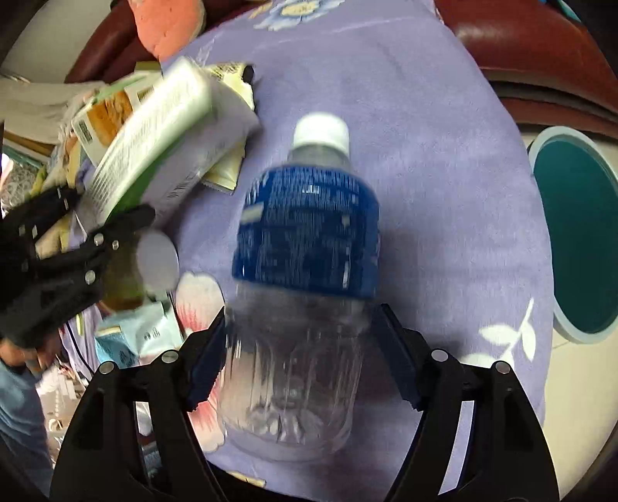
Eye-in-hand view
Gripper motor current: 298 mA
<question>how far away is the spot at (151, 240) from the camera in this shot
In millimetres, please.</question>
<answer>167mm.</answer>
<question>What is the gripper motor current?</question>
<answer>The gripper motor current is 298 mA.</answer>
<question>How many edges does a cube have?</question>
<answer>A cube has 12 edges.</answer>
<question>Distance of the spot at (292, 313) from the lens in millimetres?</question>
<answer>88mm.</answer>
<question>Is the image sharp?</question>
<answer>No, it's somewhat blurry</answer>
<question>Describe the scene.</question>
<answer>A clear plastic bottle lies between black gripper jaws over a floral cloth. Boxes, packets and other items are cluttered on the left, with another black gripper reaching in. Dark red seating and a teal container are visible around the edges.</answer>
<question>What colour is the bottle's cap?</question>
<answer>White</answer>
